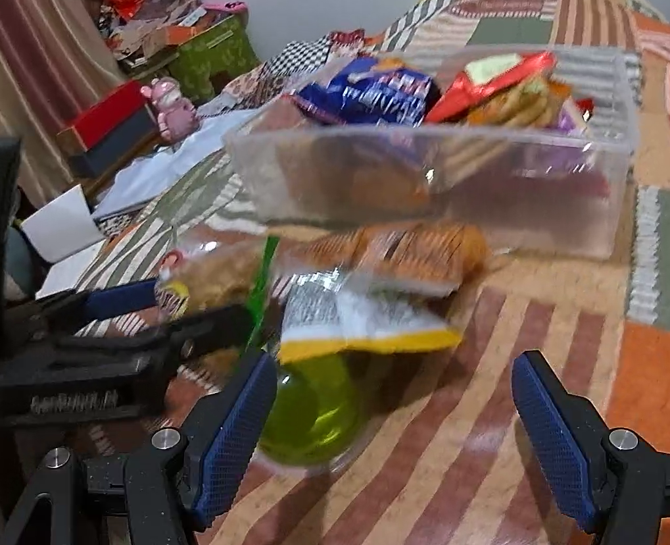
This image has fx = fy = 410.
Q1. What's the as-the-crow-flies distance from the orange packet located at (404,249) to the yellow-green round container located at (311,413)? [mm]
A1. 70 mm

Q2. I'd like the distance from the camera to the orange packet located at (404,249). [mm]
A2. 154 mm

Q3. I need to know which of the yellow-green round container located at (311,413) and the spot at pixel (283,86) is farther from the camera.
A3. the spot at pixel (283,86)

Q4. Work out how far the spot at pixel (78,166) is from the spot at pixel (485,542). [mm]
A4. 1339 mm

